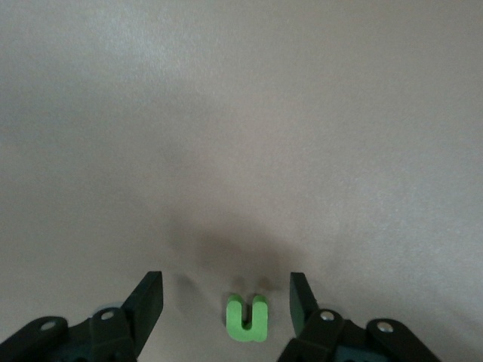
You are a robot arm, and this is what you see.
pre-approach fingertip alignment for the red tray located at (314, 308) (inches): red tray not visible
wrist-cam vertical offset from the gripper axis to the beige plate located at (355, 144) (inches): beige plate not found
